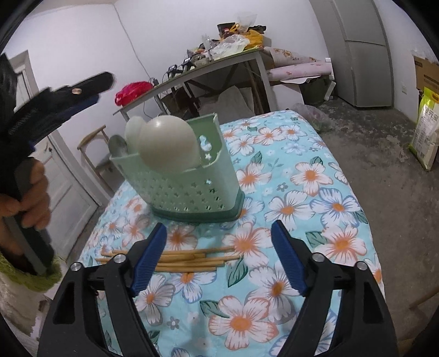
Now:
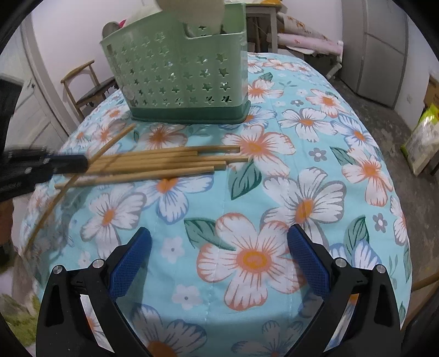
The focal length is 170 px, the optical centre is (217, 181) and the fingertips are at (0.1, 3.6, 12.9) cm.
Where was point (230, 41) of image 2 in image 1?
[211, 169]
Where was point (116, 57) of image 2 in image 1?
[128, 175]
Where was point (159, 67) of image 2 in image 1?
[164, 188]
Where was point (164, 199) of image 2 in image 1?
[186, 288]
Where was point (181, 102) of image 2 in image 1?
[188, 210]
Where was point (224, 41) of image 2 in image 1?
[207, 171]
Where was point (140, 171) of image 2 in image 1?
[168, 268]
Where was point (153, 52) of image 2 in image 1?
[156, 178]
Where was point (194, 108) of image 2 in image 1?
[199, 213]
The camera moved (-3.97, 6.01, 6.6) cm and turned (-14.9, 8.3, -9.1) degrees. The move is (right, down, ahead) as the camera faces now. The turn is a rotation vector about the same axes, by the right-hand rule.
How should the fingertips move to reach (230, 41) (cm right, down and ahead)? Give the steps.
Match in image 1: (211, 169)
Lens distortion: too large to triangulate
Estimated depth: about 11.2 cm
Right of the camera: about 1.2 cm
Down from the camera: about -12.5 cm
From the fingertips = (right, down, depth) - fingertips = (1.2, -12.5, 11.2) - (0.1, 3.6, 12.9) = (1.1, -16.1, -1.7) cm
Between the fingers? no
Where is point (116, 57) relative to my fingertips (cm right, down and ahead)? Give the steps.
Match in image 1: (128, 175)
Lens distortion: too large to triangulate
Estimated depth: about 13.8 cm
Right of the camera: about -12.5 cm
Down from the camera: about -15.4 cm
From the fingertips = (right, down, depth) - fingertips = (-12.5, -15.4, 13.8) - (0.1, 3.6, 12.9) = (-12.6, -19.0, 0.9) cm
Between the fingers? no
